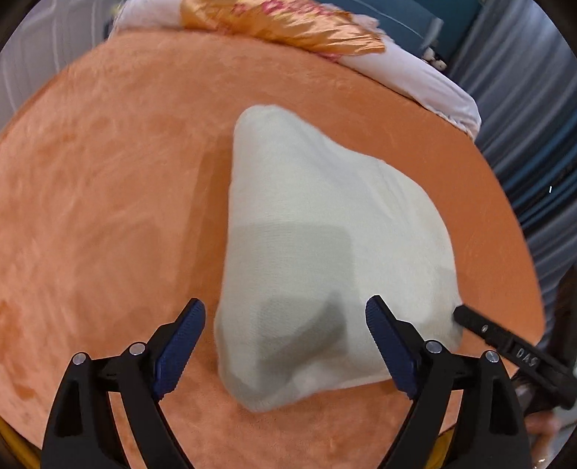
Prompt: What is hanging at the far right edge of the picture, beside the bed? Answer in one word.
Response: Curtain

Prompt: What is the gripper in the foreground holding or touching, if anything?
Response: The gripper in the foreground isn't holding anything; its jaws are open near the cream cloth.

Prompt: What is the distance between the cream knitted garment at pixel 322,221 and the orange bed cover at pixel 98,212, measured point to point?
Response: approximately 22.0 centimeters

Prompt: How much is the distance from the spot at pixel 278,48 to the spot at pixel 324,72?
Response: approximately 18.9 centimeters

Prompt: Estimate the camera's range to the spot at pixel 278,48.
Response: approximately 54.4 centimeters

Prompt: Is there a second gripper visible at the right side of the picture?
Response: Yes, part of another black gripper can be seen at the right side.

Prompt: The orange bed cover at pixel 98,212 — depth?
Response: approximately 17.7 centimeters

